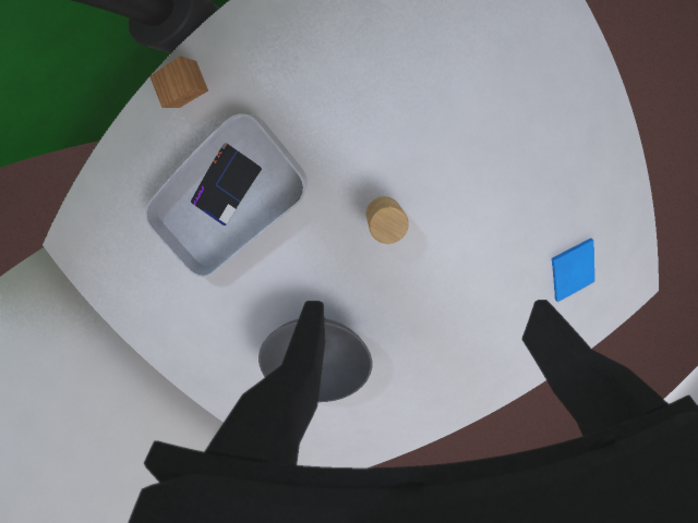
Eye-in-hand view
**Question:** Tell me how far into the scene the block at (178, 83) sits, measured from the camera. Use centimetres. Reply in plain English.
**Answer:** The range from the camera to the block at (178, 83) is 25.4 cm.

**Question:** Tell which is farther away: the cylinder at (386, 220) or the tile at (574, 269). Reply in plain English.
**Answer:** Ranking the cylinder at (386, 220) and the tile at (574, 269) by depth, the farther comes out as the tile.

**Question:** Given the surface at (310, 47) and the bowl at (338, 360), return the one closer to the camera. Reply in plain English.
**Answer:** In this photo, of the surface at (310, 47) and the bowl at (338, 360), the one closer to the camera is the surface at (310, 47).

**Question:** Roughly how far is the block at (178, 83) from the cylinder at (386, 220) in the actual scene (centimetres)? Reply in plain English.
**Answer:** The real-world distance between the block at (178, 83) and the cylinder at (386, 220) is approximately 26.2 cm.

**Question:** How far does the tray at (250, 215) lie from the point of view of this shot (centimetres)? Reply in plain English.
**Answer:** The tray at (250, 215) has a depth from the camera of 35.7 cm.

